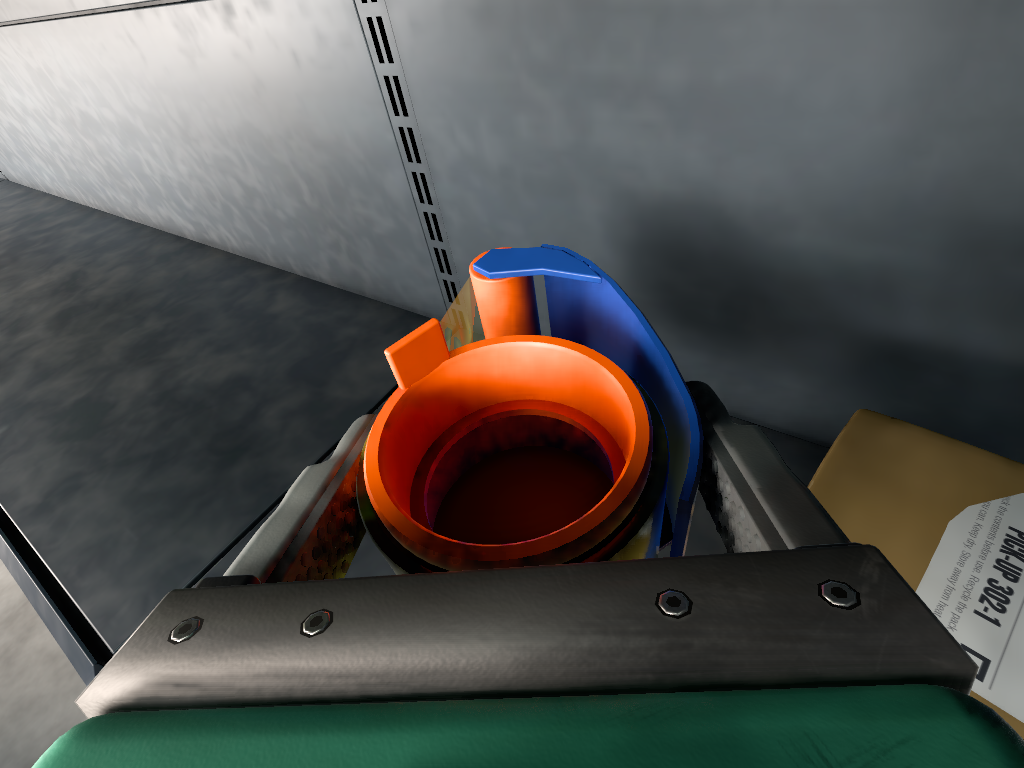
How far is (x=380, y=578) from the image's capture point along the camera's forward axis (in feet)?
0.26

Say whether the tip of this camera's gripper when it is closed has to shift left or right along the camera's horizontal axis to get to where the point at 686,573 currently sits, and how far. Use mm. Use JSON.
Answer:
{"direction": "right", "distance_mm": 19}

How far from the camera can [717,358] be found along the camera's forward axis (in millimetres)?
329

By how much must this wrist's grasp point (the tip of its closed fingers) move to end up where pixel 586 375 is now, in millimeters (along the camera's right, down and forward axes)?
(17, -16, -12)

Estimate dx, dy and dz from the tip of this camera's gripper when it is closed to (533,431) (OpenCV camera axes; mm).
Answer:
(3, 4, 23)

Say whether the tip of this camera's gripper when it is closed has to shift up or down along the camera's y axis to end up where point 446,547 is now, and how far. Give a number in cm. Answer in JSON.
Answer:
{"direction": "down", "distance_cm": 2.3}

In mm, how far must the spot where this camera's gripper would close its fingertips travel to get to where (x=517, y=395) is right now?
14

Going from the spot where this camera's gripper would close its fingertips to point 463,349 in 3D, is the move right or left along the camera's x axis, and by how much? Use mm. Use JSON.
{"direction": "left", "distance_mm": 21}

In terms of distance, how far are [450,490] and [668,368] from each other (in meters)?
0.09

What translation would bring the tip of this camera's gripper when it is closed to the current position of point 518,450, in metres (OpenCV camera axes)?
(-0.003, 0.012, 0.028)

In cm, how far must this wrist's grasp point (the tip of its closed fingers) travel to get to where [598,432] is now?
2.3

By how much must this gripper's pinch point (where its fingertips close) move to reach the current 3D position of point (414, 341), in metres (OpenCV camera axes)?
(-0.034, -0.026, -0.021)

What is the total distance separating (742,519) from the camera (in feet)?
0.33

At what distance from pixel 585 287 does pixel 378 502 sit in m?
0.11

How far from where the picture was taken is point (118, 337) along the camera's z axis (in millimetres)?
554

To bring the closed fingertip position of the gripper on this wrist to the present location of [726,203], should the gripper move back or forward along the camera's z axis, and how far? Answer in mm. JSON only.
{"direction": "forward", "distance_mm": 95}

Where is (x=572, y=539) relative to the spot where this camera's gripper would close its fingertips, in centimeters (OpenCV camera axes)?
(0.8, 2.0, -5.7)

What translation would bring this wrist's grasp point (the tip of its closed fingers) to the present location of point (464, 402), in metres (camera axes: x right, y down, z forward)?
(-0.022, -0.007, 0.005)

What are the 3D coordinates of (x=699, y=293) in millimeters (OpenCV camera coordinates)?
(115, -55, 304)

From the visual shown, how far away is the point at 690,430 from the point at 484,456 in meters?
0.09
